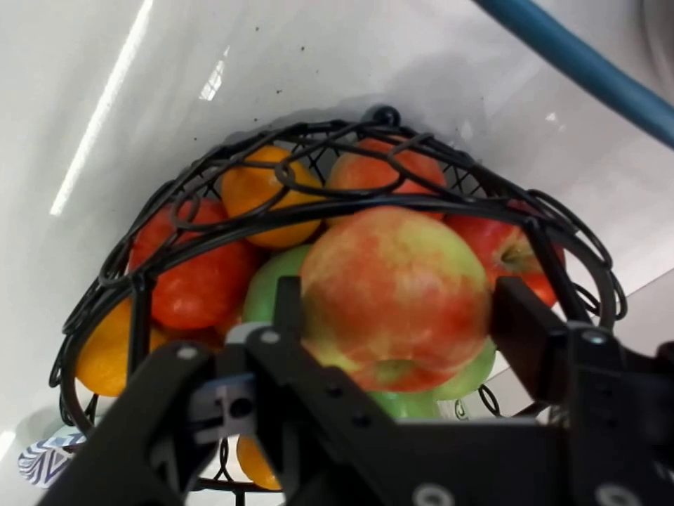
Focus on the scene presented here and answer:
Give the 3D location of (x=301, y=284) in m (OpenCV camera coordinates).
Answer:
(-0.011, 0.010, 0.163)

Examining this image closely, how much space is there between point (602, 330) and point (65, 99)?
248 millimetres

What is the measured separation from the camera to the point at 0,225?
11.62 inches

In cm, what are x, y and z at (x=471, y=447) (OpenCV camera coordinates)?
(2.3, 3.4, 9.2)

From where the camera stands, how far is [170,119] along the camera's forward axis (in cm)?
26.4

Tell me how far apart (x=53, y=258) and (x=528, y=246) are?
284mm

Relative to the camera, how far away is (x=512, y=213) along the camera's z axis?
0.672 feet

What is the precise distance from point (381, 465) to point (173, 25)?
0.220m

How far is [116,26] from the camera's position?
8.86 inches

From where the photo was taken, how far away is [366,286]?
0.155 meters

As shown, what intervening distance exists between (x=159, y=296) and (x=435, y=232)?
0.149 meters

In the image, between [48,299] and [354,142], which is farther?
[48,299]

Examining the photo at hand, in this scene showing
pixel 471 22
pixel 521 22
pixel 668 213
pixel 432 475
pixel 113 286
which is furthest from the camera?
pixel 668 213

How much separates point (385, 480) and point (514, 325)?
0.090 meters

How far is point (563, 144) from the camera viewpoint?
12.73 inches

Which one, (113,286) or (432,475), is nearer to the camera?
(432,475)

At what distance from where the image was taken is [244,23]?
235 millimetres

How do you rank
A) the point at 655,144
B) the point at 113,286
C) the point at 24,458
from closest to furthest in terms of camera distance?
the point at 113,286 → the point at 655,144 → the point at 24,458

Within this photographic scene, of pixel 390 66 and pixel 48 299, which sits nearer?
pixel 390 66

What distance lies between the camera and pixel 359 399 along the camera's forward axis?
93 millimetres

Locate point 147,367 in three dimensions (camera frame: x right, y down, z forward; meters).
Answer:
(-0.040, 0.024, 0.106)

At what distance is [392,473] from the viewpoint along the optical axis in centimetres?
7.4

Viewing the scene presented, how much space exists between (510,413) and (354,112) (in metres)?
0.344
